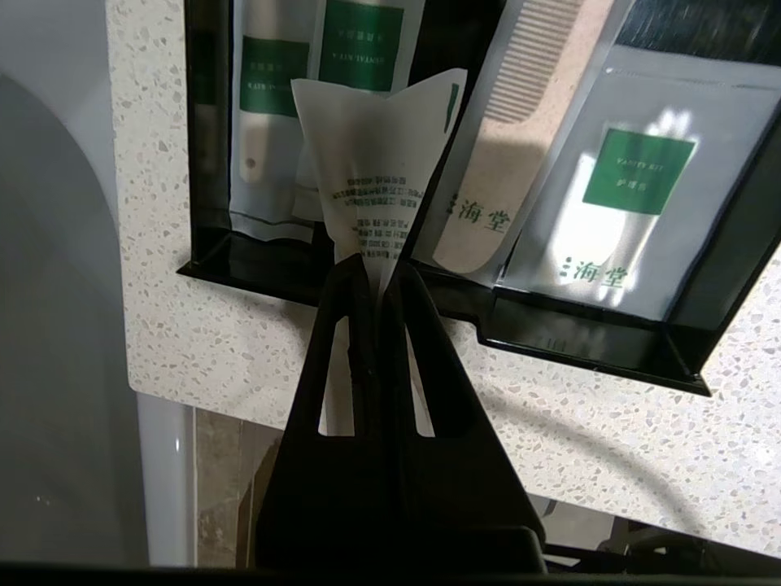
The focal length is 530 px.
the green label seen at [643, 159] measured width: 2.8 cm
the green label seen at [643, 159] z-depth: 18.8 cm
